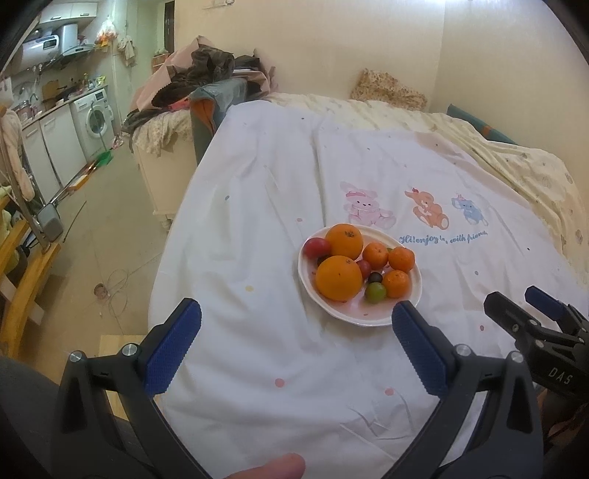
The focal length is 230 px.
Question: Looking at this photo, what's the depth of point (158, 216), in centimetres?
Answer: 97.8

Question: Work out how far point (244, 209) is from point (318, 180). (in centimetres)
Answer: 20.5

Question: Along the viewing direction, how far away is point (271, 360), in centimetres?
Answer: 22.8

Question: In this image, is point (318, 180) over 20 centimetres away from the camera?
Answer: yes

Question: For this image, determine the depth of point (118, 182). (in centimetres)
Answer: 138.4

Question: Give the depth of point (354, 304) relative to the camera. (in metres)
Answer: 0.304

